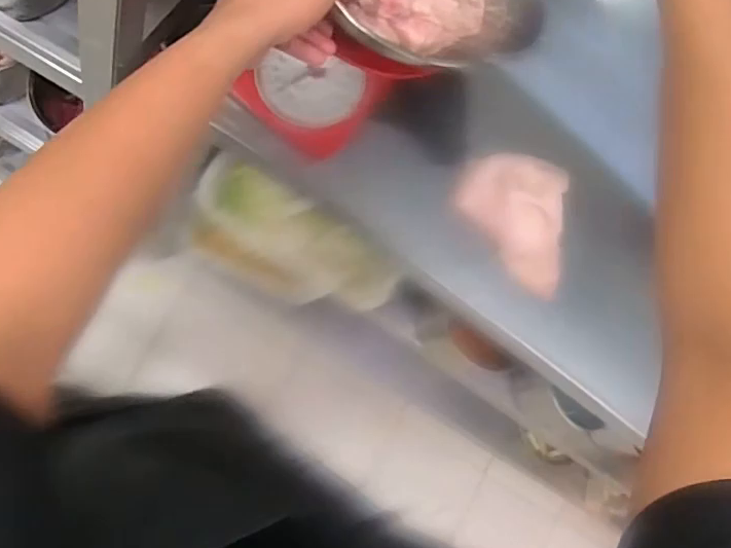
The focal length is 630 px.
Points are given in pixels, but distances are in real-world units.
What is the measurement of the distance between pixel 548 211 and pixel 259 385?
88.6cm

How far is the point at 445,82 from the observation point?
665mm

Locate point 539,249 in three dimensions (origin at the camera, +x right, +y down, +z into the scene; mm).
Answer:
(189, -29, 674)

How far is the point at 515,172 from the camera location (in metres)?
0.681

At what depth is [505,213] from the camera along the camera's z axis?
0.667 m

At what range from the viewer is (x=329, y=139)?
0.613 meters

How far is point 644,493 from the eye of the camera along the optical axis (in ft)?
0.916

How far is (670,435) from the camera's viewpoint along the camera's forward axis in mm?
284

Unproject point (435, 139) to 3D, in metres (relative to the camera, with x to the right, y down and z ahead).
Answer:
(0.072, -0.142, 0.653)

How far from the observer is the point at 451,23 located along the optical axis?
486 mm

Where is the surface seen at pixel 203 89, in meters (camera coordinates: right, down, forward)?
(-0.086, -0.100, 0.321)

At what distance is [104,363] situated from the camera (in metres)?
1.378

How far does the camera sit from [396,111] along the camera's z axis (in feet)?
2.074
